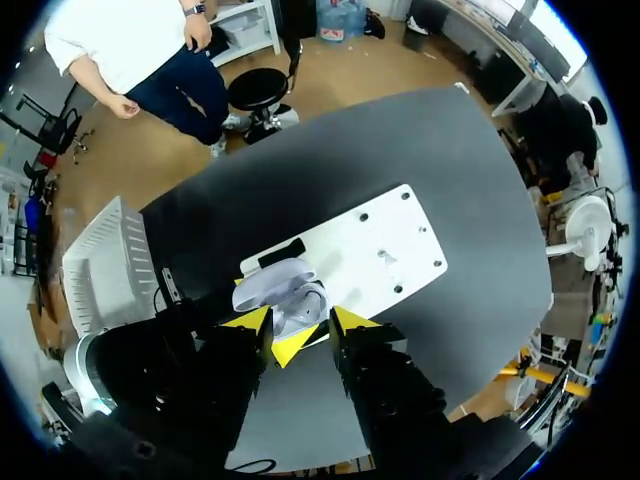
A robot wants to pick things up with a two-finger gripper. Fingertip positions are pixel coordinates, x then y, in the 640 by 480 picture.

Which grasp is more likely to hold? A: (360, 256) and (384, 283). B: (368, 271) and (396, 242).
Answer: B

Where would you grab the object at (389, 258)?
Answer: [[376, 266], [391, 250]]

